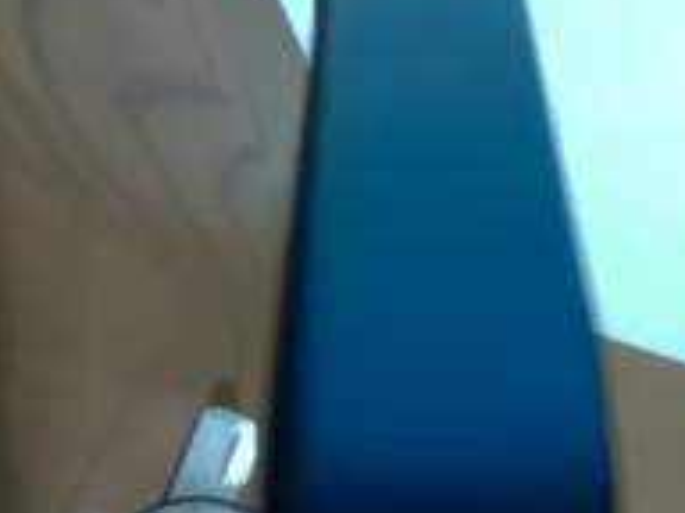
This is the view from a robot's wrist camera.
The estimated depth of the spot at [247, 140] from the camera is 66.1 centimeters.
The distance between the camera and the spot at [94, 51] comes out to 47.1 centimeters.
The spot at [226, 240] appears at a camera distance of 67.9 centimeters.
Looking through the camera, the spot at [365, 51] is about 7.7 centimeters away.
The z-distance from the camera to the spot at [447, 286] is 6.0 centimeters.
